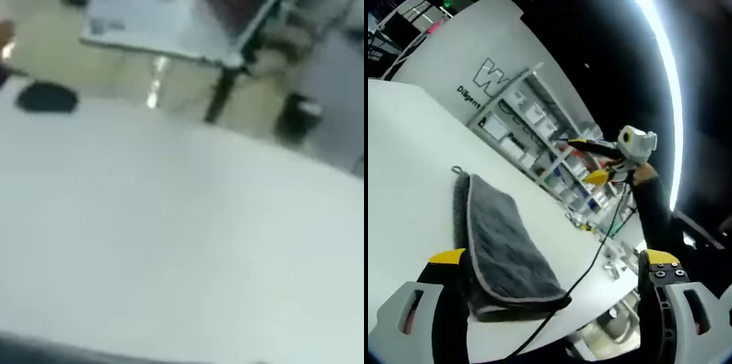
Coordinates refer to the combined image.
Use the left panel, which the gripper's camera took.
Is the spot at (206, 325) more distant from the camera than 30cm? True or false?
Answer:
true
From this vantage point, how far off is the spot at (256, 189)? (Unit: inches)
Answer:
Roughly 23.9in from the viewpoint.
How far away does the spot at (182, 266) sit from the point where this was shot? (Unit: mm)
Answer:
Maybe 443mm.
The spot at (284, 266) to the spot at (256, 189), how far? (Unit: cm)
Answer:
The distance is about 14.7cm.
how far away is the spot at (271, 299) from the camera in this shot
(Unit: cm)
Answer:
It's 44.8cm away.
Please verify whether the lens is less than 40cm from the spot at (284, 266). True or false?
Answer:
false
